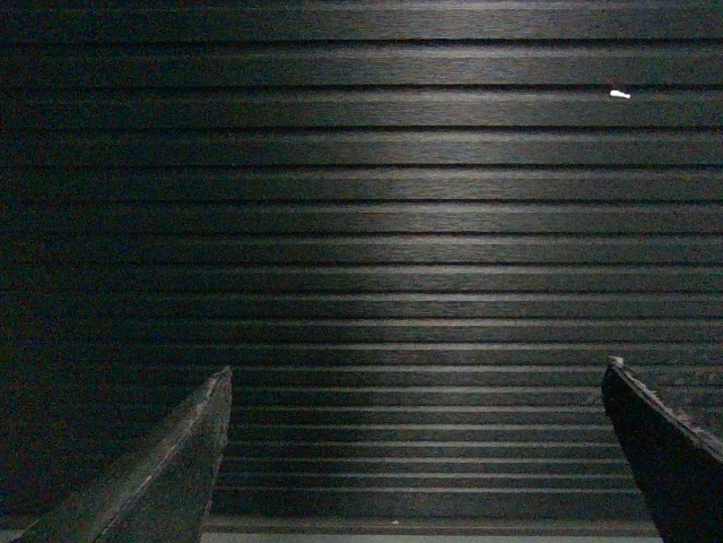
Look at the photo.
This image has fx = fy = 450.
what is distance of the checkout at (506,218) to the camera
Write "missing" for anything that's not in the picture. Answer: missing
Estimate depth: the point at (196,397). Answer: I'd say 9.0 cm.
